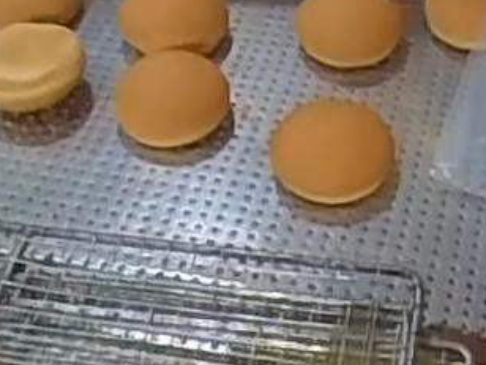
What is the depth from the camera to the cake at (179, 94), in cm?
82.6
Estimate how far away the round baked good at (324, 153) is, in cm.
77.8
